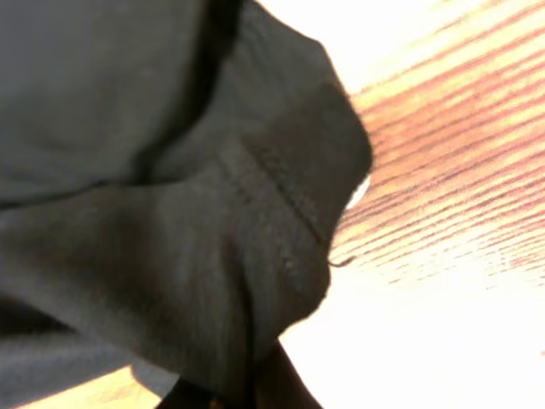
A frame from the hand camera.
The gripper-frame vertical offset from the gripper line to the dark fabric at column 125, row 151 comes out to 0.6 inches up.
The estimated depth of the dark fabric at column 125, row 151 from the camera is 7.7 inches.
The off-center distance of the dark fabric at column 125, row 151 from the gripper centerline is 2.4 inches left.
